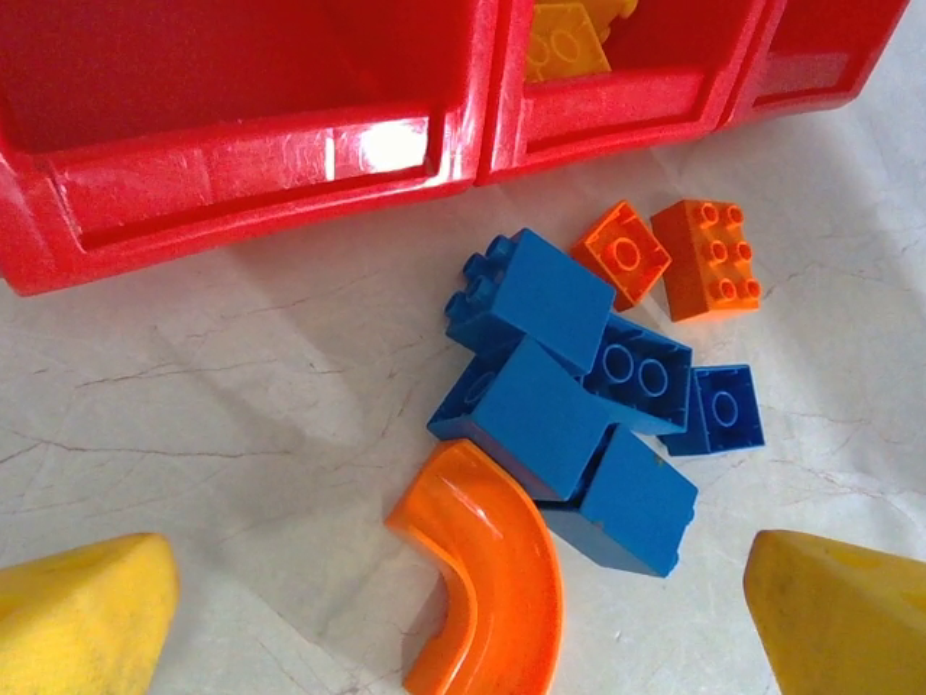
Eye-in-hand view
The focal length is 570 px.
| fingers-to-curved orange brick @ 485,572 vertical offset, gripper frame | down: 58 mm |
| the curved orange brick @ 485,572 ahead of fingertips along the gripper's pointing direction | 51 mm |
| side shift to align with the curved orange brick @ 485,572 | right: 8 mm |
